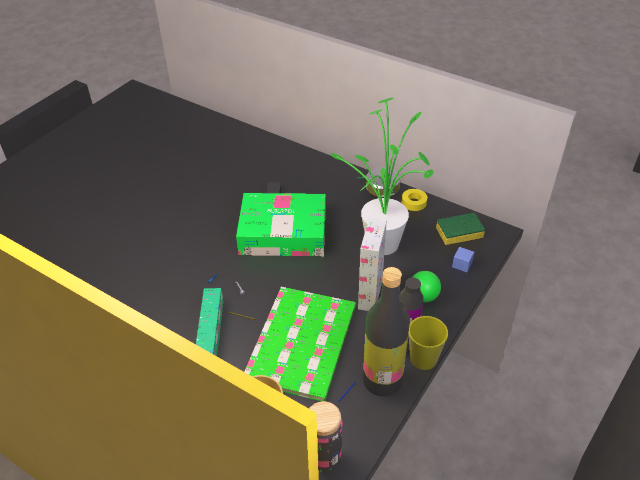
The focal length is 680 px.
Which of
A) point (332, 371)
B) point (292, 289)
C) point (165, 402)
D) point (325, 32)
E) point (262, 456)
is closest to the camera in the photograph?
point (262, 456)

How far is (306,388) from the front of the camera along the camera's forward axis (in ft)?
4.222

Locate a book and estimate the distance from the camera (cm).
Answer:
(302, 342), 136.4 cm

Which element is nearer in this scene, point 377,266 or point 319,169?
point 377,266

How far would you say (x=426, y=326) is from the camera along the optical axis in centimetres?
132.7

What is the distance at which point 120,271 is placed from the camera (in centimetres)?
152.9

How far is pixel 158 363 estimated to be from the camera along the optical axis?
882 mm

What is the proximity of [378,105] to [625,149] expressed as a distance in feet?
5.769

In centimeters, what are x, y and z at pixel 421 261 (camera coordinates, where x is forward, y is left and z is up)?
(153.9, -22.9, -4.9)

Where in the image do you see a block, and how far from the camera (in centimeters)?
[463,259], 149.3 centimeters

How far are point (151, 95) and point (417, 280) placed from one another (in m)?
1.123

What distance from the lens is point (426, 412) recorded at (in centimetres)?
214.6

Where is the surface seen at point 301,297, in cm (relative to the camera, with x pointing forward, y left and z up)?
(144.8, 3.9, -12.2)

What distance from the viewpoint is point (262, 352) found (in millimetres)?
1347

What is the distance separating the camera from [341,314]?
1413mm

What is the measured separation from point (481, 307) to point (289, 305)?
87.4cm

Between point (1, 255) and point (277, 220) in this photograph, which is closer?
point (1, 255)

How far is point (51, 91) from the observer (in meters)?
3.505

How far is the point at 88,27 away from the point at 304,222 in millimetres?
3031
